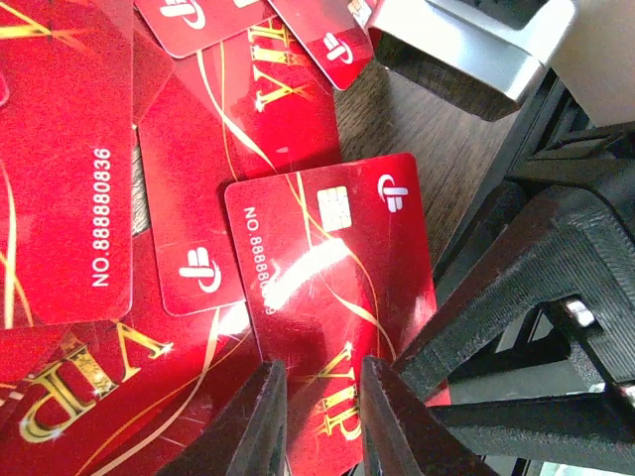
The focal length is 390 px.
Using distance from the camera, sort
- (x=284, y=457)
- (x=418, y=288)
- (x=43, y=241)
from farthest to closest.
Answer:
(x=418, y=288) > (x=284, y=457) > (x=43, y=241)

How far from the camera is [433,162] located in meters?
0.137

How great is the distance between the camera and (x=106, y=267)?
75mm

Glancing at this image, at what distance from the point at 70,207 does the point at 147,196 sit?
0.015m

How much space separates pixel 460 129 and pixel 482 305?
8.5 centimetres

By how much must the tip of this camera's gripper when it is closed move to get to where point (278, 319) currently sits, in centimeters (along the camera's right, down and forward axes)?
(-1.1, -1.5, 0.3)

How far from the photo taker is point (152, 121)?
0.274 ft

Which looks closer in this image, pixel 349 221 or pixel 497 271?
pixel 497 271

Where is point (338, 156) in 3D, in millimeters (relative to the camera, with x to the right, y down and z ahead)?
(5, -25, 112)

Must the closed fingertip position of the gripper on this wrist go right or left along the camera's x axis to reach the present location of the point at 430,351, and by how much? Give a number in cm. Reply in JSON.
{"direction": "right", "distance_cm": 2.6}

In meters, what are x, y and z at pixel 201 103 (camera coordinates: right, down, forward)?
(-0.028, -0.032, 0.090)

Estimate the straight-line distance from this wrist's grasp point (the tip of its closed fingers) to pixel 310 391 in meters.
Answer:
0.009

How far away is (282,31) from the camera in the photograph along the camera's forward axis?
103 mm

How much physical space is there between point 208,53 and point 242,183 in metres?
0.032

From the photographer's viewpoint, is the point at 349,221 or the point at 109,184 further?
the point at 349,221

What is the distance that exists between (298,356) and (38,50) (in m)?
0.085

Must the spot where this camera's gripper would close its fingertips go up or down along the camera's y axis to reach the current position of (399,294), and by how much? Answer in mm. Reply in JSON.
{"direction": "up", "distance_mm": 19}

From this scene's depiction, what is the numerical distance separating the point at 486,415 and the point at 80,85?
0.120 metres

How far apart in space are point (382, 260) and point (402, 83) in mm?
62

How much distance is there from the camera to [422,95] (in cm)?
13.5

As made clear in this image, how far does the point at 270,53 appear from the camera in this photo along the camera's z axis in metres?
0.101

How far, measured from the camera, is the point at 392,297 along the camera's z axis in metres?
0.113

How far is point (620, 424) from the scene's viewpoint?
0.084 m

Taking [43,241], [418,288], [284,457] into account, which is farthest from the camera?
[418,288]

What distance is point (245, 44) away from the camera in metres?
0.097

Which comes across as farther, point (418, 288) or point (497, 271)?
point (418, 288)

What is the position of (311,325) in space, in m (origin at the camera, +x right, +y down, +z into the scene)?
(-0.003, 0.022, 0.102)
